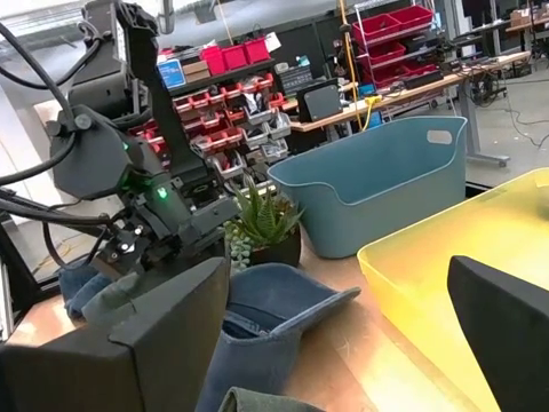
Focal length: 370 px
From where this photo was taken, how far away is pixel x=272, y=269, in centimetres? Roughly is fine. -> Roughly 44 cm.
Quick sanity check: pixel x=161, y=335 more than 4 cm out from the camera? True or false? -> True.
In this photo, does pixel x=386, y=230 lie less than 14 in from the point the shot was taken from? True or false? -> False.
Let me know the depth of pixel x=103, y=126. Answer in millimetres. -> Roughly 318 mm.
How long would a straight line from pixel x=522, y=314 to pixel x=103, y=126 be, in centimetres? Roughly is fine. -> Roughly 33 cm.
